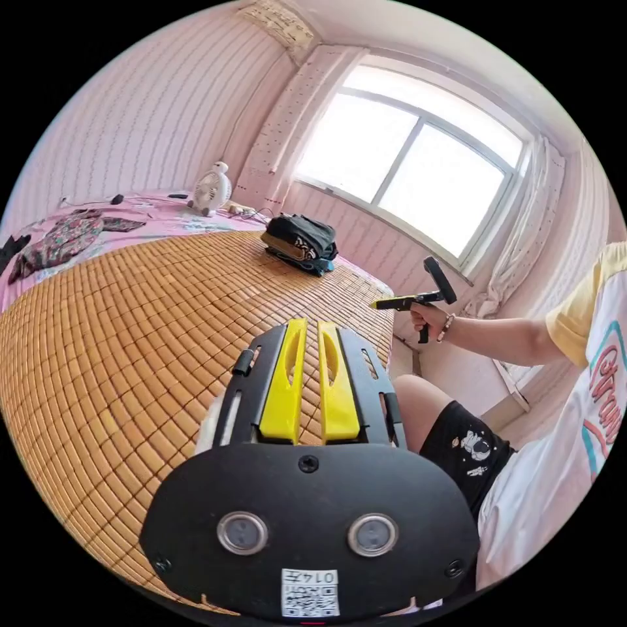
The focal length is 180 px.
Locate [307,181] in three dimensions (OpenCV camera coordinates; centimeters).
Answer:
(-8.5, -122.8, 138.8)

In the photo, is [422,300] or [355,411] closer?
[355,411]

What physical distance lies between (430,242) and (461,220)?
0.38m

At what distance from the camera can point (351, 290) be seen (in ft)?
2.33

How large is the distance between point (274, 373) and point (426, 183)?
1884 mm

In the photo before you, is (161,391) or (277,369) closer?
(277,369)

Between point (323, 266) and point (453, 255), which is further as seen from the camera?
point (453, 255)

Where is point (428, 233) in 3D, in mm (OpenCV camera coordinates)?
(994, -752, 1351)

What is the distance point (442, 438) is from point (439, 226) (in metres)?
1.69

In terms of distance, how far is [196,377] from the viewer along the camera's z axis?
0.738 ft

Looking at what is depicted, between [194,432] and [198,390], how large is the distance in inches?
2.36

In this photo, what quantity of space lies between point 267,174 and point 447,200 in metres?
1.62

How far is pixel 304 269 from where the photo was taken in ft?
2.21

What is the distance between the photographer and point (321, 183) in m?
1.43

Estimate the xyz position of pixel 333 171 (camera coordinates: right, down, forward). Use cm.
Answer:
(15.5, -136.6, 138.5)

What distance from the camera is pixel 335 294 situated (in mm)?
622

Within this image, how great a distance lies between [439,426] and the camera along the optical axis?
0.884 feet

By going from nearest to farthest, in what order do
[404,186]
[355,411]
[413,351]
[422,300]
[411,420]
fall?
[355,411] → [411,420] → [422,300] → [404,186] → [413,351]

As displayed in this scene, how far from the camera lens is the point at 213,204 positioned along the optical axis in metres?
0.74

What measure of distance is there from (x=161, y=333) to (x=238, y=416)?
297mm

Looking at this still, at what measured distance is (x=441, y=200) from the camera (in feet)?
3.87

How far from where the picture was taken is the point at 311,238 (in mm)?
639

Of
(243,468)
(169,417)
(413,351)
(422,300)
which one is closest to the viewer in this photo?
(243,468)
